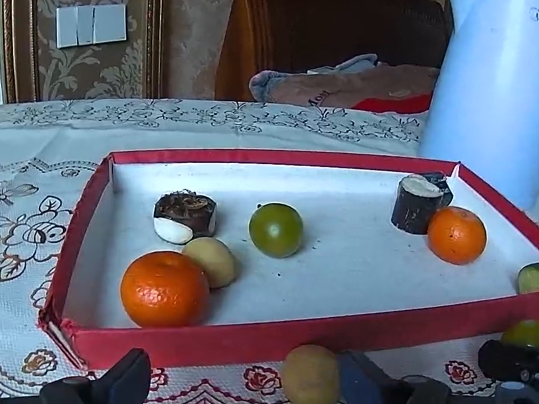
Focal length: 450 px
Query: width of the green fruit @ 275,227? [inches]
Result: Best guess: 1.3 in.
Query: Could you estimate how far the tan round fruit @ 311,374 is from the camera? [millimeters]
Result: It's about 178 mm away.
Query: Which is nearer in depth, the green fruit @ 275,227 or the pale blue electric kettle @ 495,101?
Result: The green fruit sits closer.
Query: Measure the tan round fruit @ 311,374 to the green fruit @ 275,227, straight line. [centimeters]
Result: That's roughly 11.3 cm.
